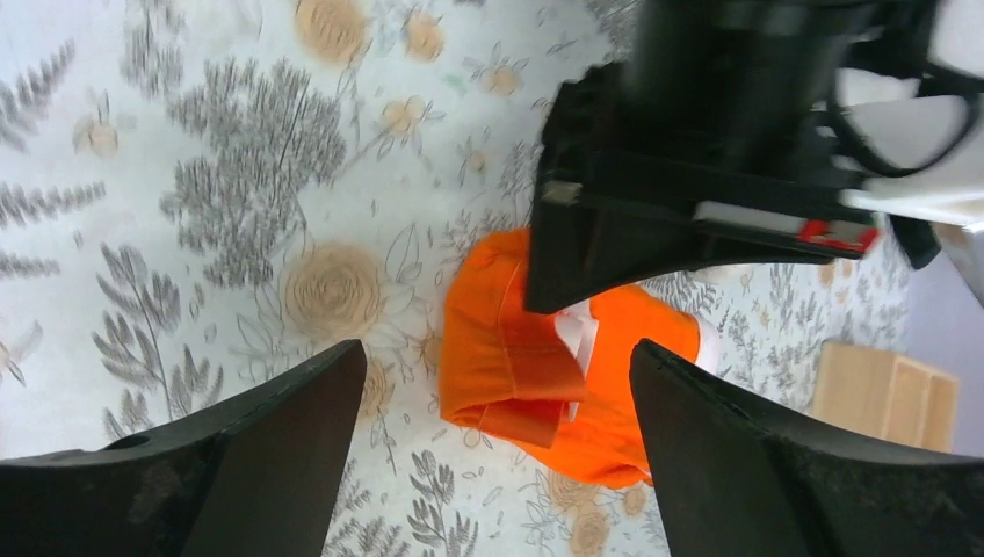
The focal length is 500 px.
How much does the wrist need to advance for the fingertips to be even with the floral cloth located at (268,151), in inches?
3.0in
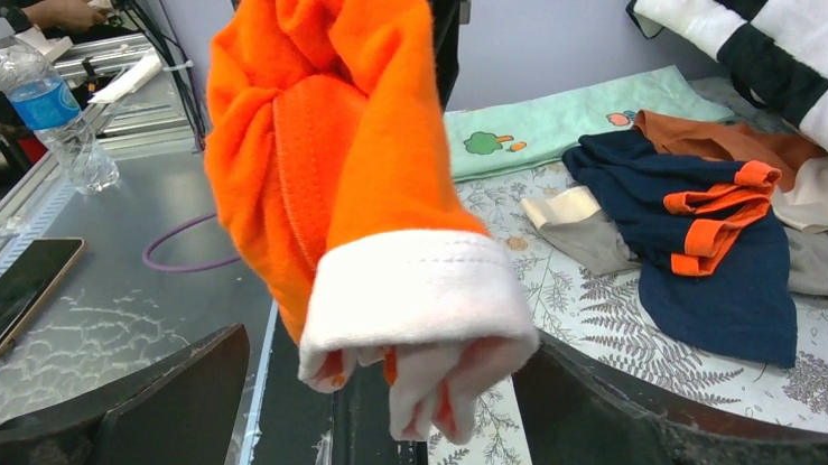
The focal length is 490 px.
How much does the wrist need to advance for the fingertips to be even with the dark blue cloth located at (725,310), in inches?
5.2in
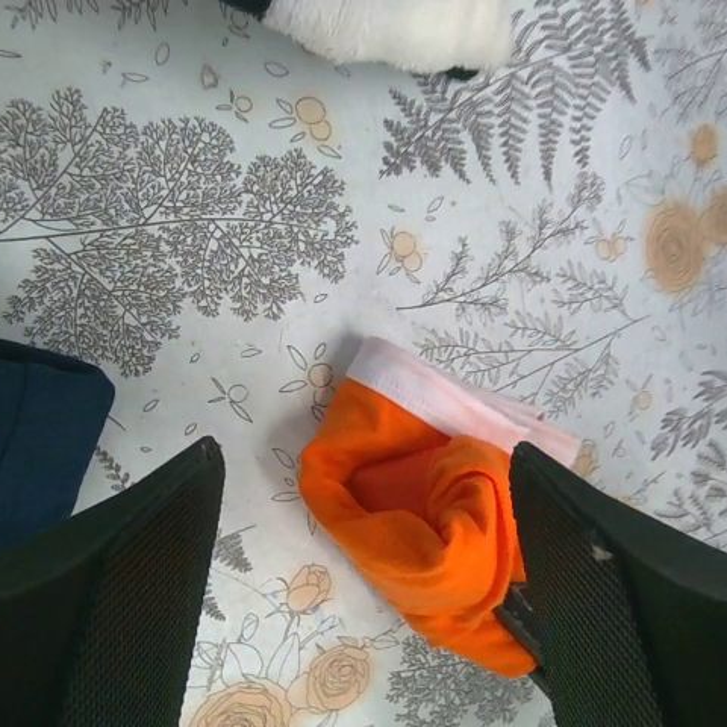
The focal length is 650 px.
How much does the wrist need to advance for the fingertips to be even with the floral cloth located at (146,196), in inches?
3.9in
